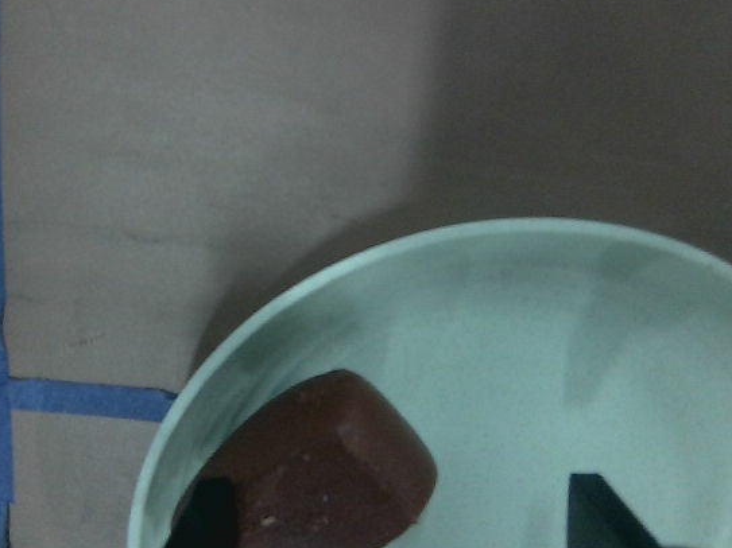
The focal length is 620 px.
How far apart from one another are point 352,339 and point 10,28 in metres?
0.114

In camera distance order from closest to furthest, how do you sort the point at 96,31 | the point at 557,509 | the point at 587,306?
the point at 96,31 → the point at 587,306 → the point at 557,509

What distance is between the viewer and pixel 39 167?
0.156m

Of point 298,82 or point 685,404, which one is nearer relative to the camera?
point 298,82

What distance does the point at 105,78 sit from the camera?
0.494 feet

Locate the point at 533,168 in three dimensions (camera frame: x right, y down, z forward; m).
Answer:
(0.043, -0.027, 0.162)

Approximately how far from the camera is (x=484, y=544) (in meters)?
0.194

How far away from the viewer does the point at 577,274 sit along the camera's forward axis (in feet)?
0.526

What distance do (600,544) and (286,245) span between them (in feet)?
0.330

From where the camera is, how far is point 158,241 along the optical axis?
16.3 centimetres

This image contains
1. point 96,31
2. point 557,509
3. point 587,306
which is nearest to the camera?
point 96,31

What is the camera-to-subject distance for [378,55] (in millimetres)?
152

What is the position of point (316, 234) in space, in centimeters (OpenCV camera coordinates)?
(-1.3, -1.0, 16.4)

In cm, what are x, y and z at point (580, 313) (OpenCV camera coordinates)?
(5.8, 1.1, 16.9)

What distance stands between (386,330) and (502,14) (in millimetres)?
85

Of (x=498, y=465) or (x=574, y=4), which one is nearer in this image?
(x=574, y=4)

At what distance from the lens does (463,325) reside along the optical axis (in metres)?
0.170

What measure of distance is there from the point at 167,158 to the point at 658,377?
146 mm

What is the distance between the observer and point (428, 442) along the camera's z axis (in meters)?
0.182

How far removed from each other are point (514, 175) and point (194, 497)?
0.360 feet

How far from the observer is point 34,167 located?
156 mm

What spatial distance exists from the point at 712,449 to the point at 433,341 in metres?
0.089

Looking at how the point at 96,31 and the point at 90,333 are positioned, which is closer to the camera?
the point at 96,31
